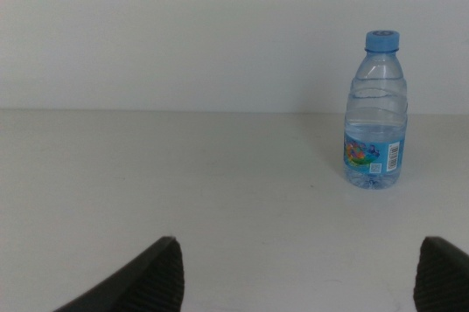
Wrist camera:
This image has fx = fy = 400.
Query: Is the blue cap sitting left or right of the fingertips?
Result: Right.
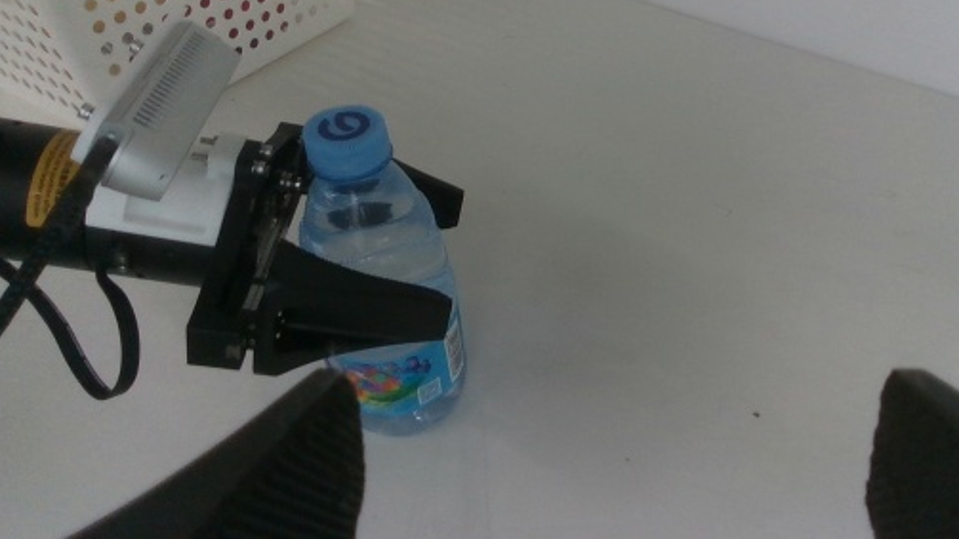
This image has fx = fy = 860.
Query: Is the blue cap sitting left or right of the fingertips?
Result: Left.
